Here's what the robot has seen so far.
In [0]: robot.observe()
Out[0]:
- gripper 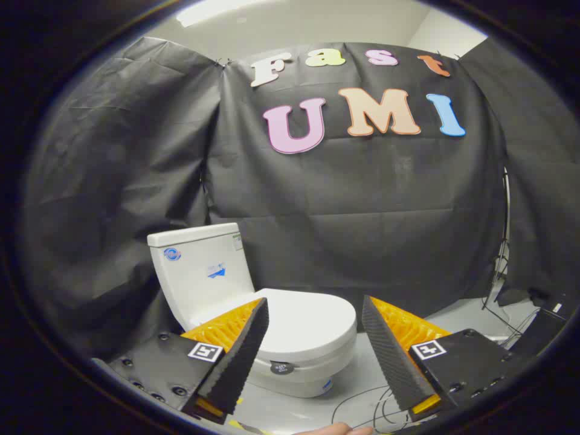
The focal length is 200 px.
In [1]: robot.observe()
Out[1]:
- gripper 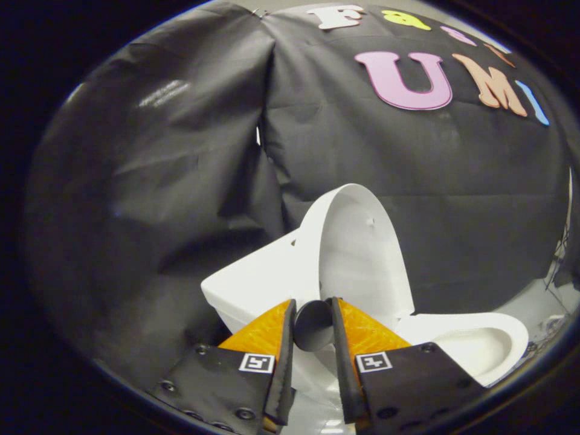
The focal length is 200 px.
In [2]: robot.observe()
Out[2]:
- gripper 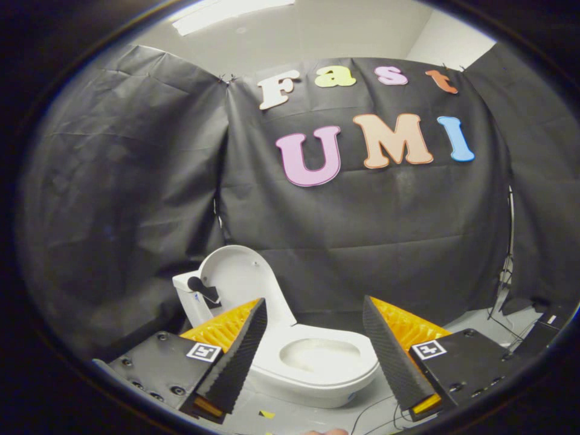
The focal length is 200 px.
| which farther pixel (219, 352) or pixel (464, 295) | Pixel (464, 295) |
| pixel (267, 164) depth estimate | 92 cm |
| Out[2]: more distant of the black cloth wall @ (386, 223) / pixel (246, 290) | The black cloth wall @ (386, 223) |
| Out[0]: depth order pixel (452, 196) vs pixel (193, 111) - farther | Pixel (193, 111) |
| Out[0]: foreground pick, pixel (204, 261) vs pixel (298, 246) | Pixel (204, 261) |
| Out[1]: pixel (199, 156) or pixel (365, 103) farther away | Pixel (365, 103) |
